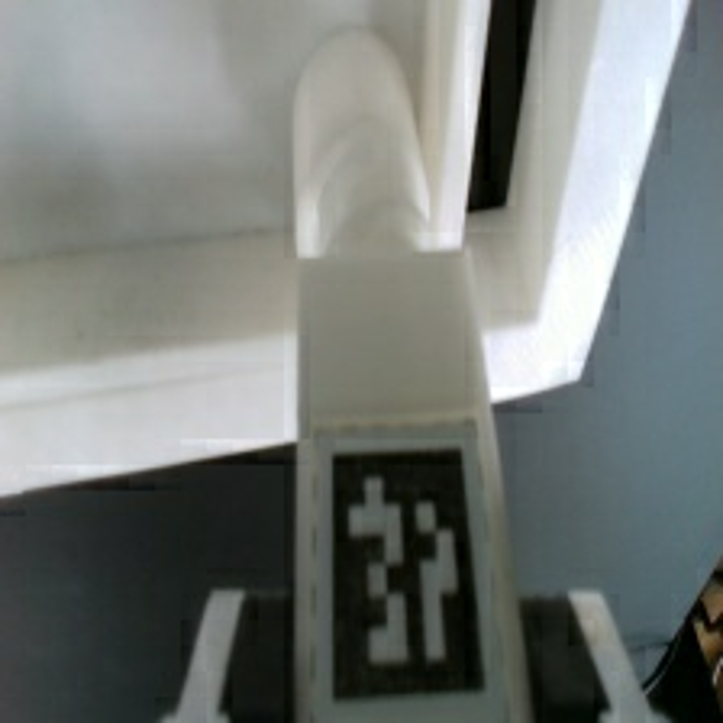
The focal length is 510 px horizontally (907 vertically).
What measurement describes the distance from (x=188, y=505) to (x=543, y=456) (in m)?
0.16

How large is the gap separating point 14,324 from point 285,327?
0.07 metres

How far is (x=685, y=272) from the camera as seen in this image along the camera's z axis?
19.1cm

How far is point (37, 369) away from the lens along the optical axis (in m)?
0.13

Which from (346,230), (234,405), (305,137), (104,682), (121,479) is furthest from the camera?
(104,682)

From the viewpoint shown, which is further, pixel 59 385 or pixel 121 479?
pixel 121 479

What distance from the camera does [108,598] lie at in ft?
0.79

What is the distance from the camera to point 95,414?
142 millimetres

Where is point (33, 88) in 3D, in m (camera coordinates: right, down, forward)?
(-0.083, -0.037, 0.127)

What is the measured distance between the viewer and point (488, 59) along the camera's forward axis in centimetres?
14.1

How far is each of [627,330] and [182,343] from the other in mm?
166

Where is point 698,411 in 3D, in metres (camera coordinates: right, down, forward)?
(0.151, 0.014, 0.232)

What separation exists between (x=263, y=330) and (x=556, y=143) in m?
0.08

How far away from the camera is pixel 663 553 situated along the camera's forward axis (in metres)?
0.29

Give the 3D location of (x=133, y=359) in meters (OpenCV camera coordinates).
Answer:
(-0.062, 0.001, 0.135)

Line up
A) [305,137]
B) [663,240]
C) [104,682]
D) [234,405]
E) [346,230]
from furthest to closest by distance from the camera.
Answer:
1. [104,682]
2. [663,240]
3. [234,405]
4. [305,137]
5. [346,230]

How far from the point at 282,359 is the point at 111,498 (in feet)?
0.36

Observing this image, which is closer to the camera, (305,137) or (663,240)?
(305,137)

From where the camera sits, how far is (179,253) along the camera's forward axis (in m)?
0.15

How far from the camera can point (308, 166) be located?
0.12m

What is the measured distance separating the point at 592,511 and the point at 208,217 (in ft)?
0.68

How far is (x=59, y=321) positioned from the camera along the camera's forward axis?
0.14m

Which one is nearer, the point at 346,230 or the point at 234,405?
the point at 346,230
